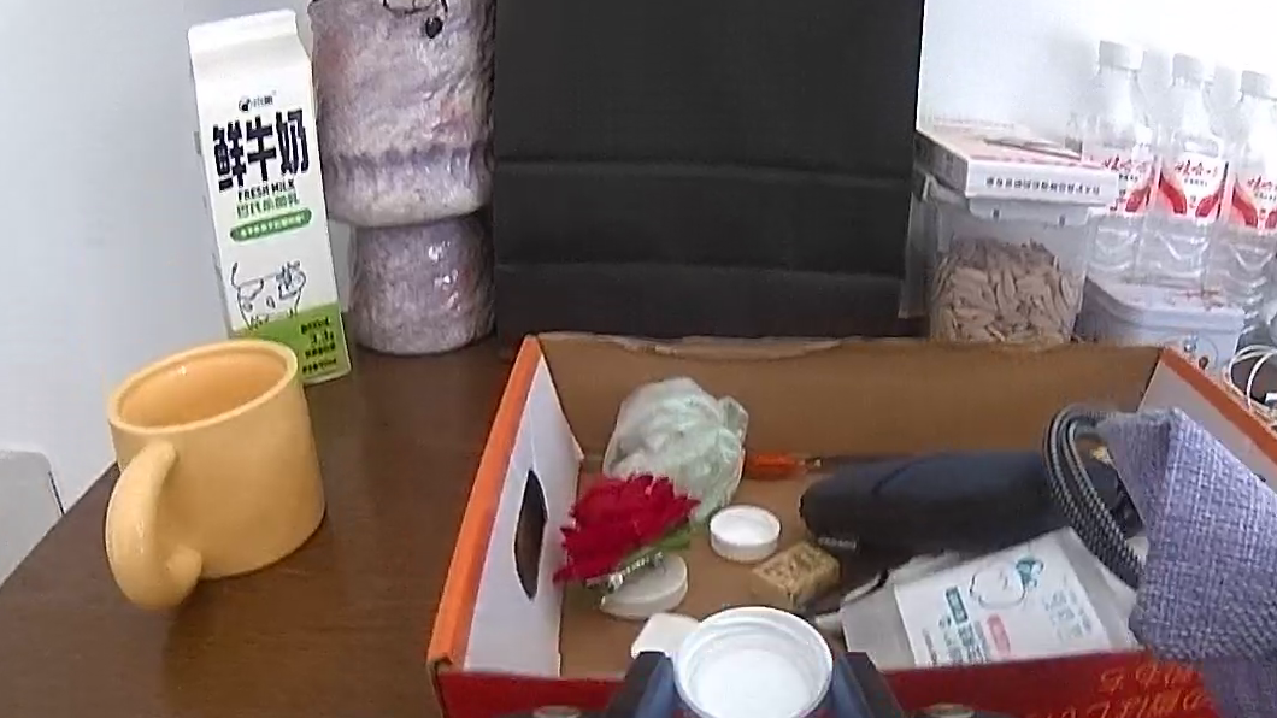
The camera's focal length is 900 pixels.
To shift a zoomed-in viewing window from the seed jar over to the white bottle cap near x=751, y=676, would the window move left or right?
left
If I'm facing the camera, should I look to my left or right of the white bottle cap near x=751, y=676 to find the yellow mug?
right
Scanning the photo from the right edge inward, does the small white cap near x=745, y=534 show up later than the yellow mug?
no
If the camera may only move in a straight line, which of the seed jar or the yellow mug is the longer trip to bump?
the seed jar
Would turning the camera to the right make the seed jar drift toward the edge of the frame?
no
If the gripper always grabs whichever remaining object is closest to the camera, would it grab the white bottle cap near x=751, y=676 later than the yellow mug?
no
